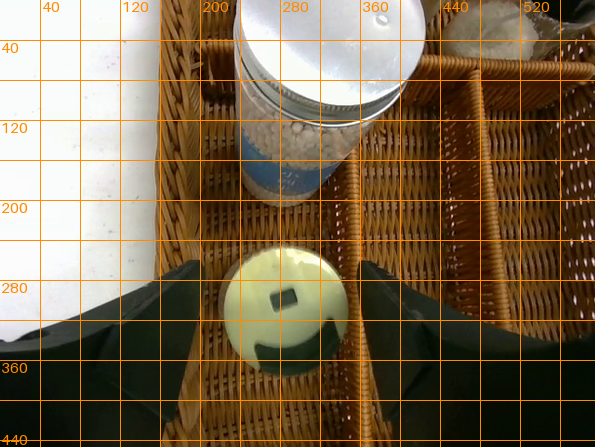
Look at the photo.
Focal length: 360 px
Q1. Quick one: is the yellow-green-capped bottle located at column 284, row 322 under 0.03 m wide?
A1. No.

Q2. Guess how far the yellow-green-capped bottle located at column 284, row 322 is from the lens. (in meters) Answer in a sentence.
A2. Judging by eye, the yellow-green-capped bottle located at column 284, row 322 is 0.132 m from the camera.

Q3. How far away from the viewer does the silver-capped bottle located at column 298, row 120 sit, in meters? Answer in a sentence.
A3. The image puts the silver-capped bottle located at column 298, row 120 at a depth of 0.114 m.

